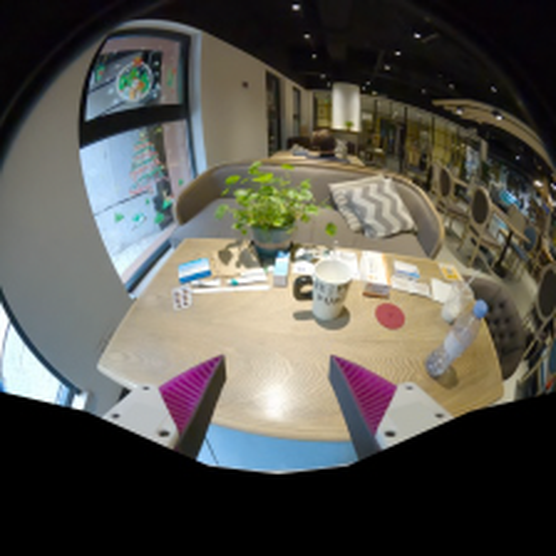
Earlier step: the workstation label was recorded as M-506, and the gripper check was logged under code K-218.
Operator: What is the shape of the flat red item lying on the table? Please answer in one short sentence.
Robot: The flat red item is round.
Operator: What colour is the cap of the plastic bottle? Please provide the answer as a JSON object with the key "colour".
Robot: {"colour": "blue"}
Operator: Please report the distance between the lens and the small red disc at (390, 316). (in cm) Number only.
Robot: 52.5
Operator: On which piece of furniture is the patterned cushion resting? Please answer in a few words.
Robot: On the sofa
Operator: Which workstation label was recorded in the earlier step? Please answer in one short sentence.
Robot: The recorded workstation label was M-506.
